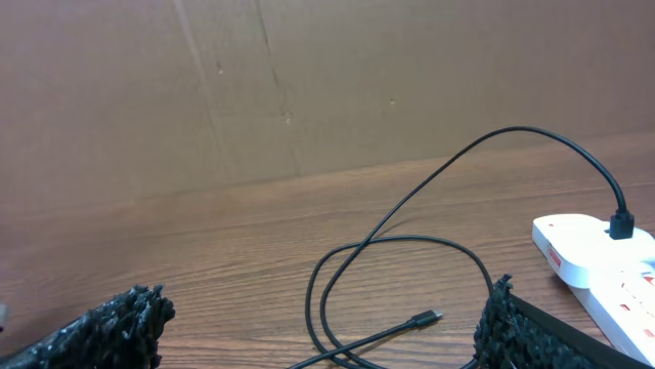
Operator: The connector seen at (621, 220) on the left side of the tool? Reply YES or NO.
Robot: NO
Operator: What is the depth value of the connector seen at (621, 220)? Answer in a sentence.
Robot: Its depth is about 0.256 m.
